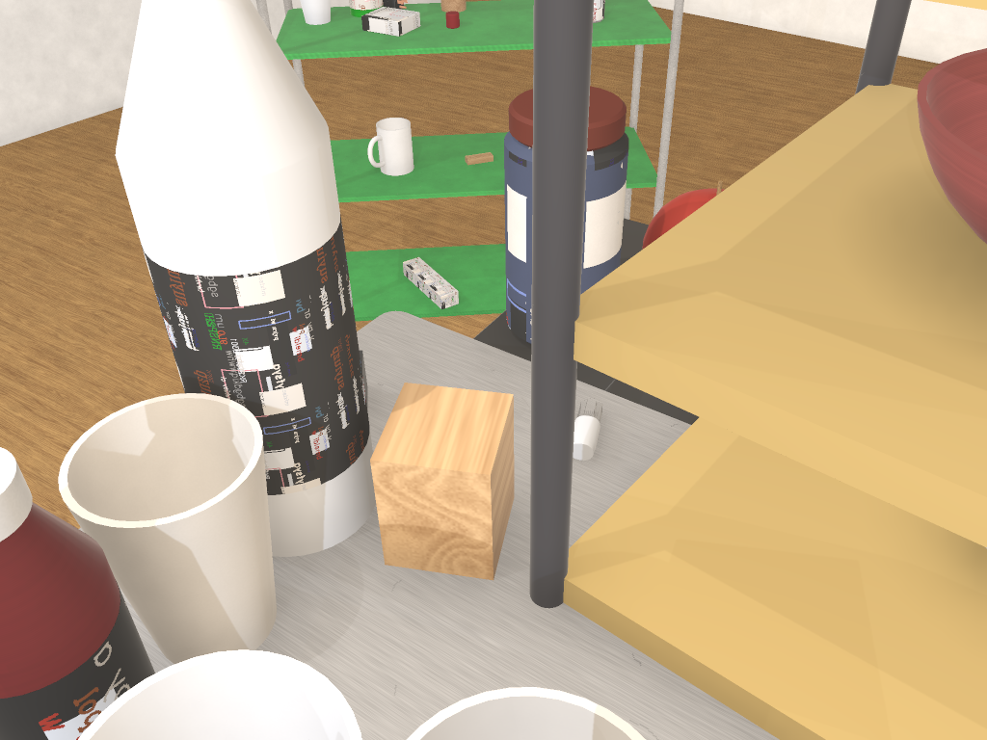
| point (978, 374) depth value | 27 cm |
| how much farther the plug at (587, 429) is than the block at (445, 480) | 9 cm |
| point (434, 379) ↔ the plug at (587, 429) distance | 10 cm |
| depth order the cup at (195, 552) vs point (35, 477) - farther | Point (35, 477) |
